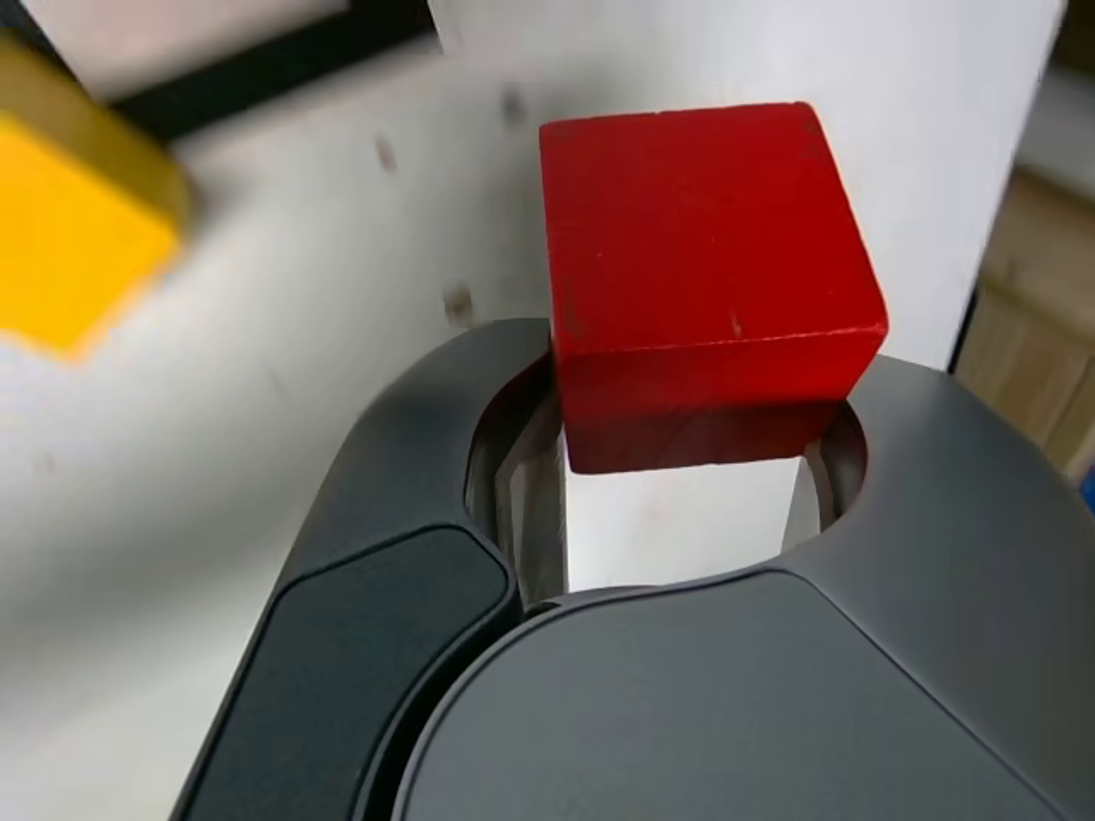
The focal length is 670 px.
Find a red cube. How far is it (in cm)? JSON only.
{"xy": [710, 276], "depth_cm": 8.2}
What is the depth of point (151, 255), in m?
0.138
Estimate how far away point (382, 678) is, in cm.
6.2
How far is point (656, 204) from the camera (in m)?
0.089
